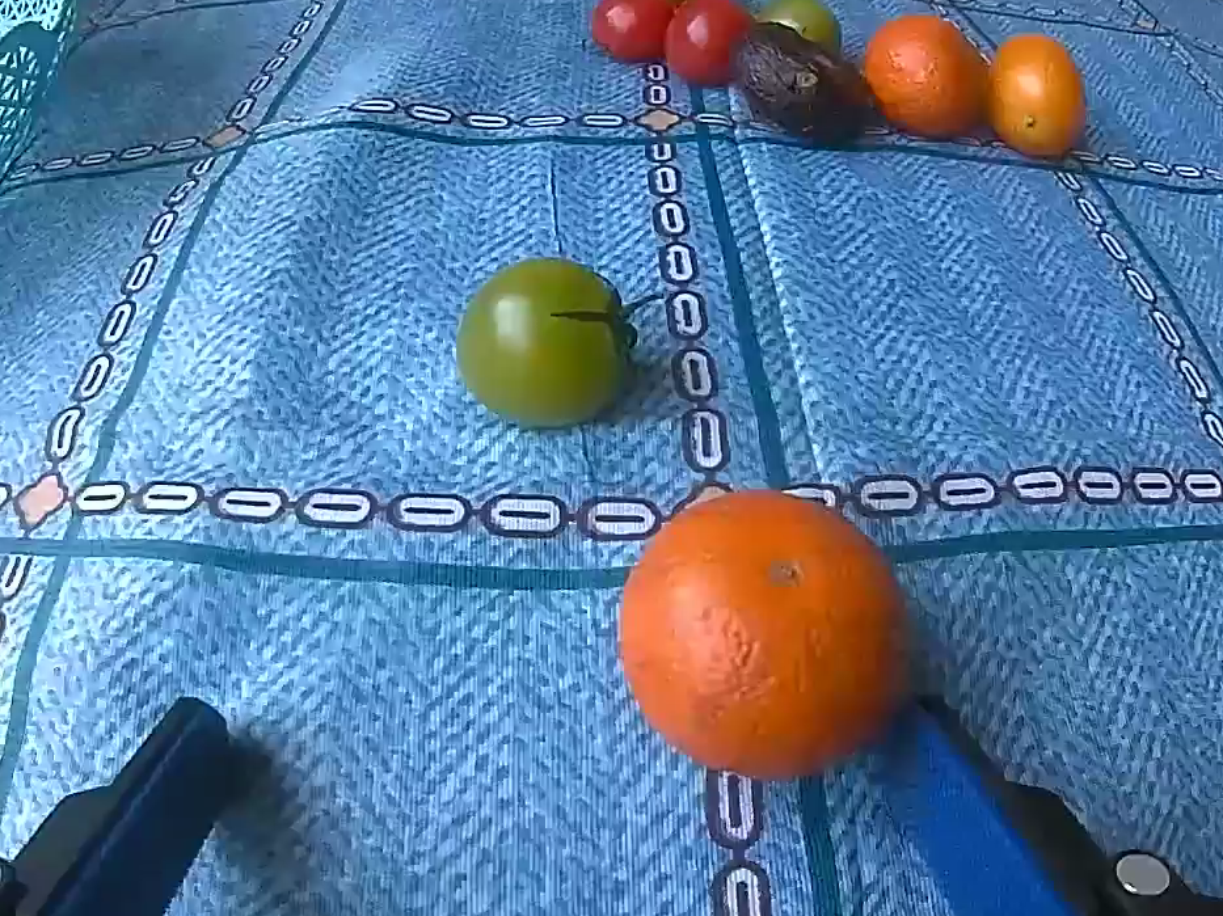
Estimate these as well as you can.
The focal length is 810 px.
Question: Picture a shutter sliding up over the image from the bottom. Which gets covered first: the dark avocado or the green tomato near <543, 334>? Answer in JSON.
Answer: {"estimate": "the green tomato"}

Question: Drawing a vertical line through the dark avocado, how many of the green tomato near <543, 334> and the dark avocado lie strictly to its left in the picture: none or one? Answer in JSON.
Answer: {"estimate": "one"}

Question: Which direction word would guide someone correctly about where the green tomato near <543, 334> is relative to the dark avocado, left or right? Answer in JSON.
Answer: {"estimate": "left"}

